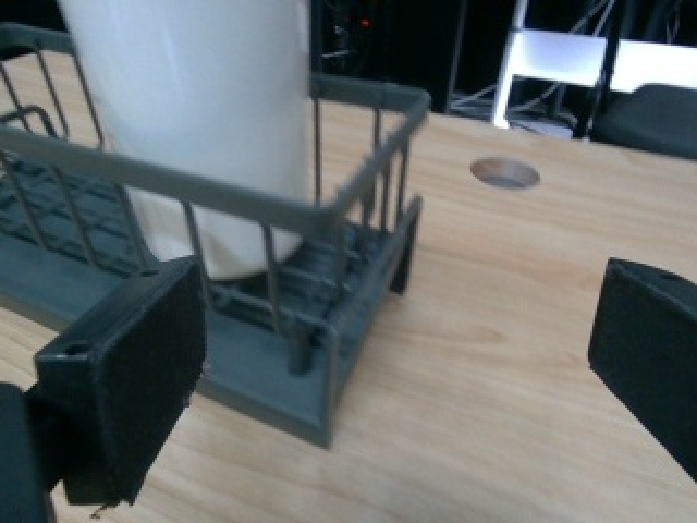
> how far away is pixel <181, 181> from the camera in this shot
1. 74 mm 2. 126 mm
2
> how far away is pixel <539, 317> from the camera in this shot
1. 160 mm 2. 232 mm
2
> how far away is the cup seen at <199, 120> from the camera in this shot
1. 246 mm 2. 132 mm
2
> how far away is pixel <319, 412> from the camera in this shot
1. 171 mm 2. 101 mm
1
> how far away is pixel <338, 114> from the camera in this shot
1. 94 mm 2. 433 mm 3. 201 mm
2
> how far away is pixel <412, 334> from the camera in this shot
1. 221 mm 2. 2007 mm 3. 962 mm 4. 461 mm
1
> Distance of pixel <451, 293> from the lens?
1. 128 mm 2. 465 mm 3. 244 mm
3
> distance camera pixel <669, 345>
1. 72 mm 2. 127 mm
1
